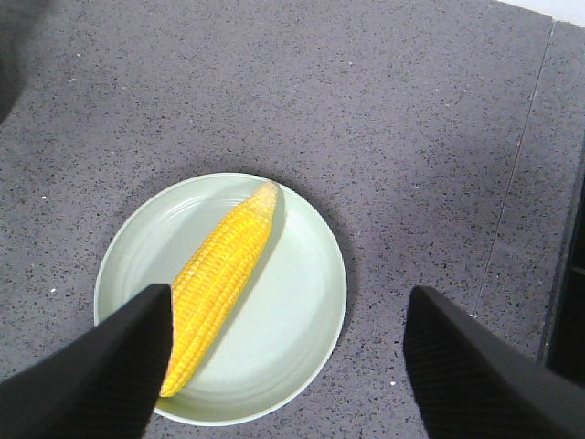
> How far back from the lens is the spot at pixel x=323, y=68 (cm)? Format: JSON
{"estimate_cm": 46.5}
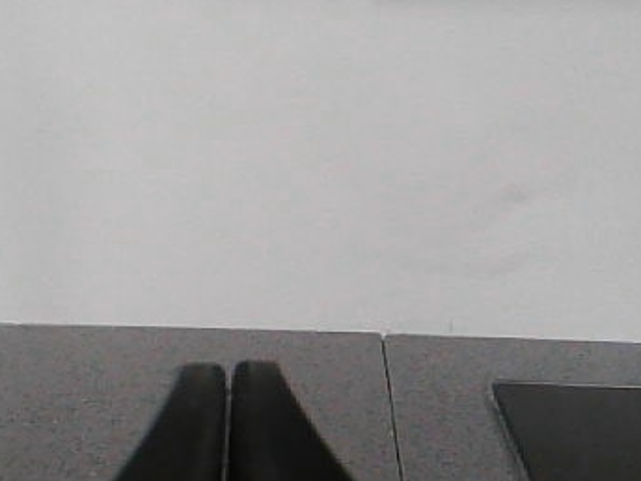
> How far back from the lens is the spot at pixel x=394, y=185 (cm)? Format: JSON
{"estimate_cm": 65.0}
